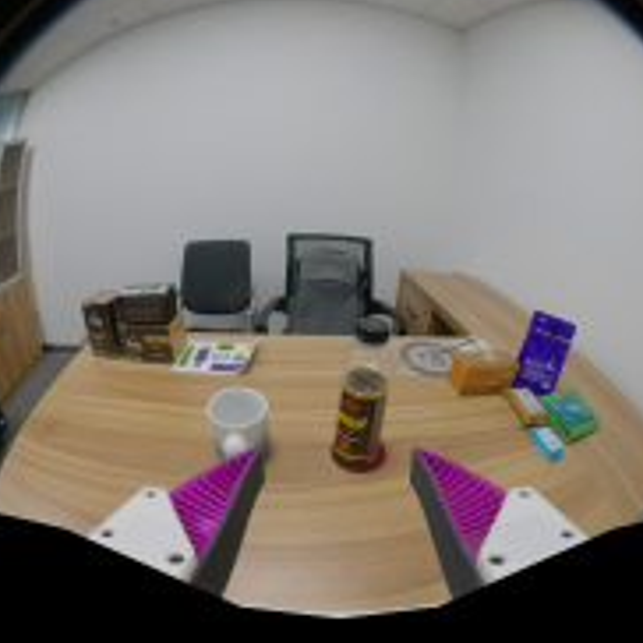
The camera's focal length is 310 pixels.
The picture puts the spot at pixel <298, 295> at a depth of 1.35 meters.
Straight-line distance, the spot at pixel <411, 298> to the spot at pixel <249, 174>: 1.13 meters.
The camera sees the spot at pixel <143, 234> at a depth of 1.65 meters.
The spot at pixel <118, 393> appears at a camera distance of 0.53 meters.
